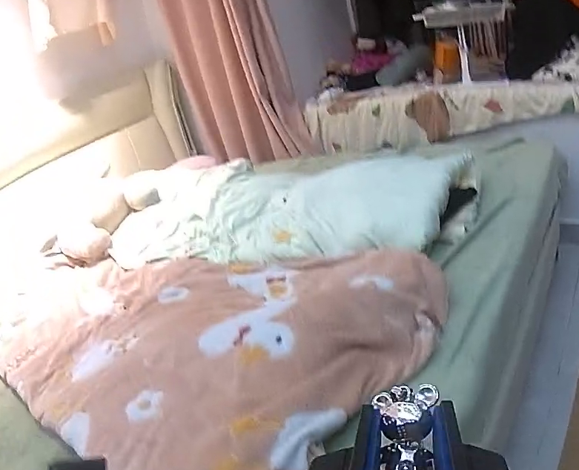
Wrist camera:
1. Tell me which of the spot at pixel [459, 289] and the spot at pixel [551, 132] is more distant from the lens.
spot at pixel [551, 132]
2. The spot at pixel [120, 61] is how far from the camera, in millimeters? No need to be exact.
2330
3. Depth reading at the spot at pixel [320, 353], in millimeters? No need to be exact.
623
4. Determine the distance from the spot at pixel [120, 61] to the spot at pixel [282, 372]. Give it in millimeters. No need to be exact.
2304
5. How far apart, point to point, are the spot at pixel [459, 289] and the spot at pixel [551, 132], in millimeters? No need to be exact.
1075
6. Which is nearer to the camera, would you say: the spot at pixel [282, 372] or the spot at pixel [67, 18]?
spot at pixel [282, 372]
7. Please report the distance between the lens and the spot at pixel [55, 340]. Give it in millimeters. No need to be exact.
1059
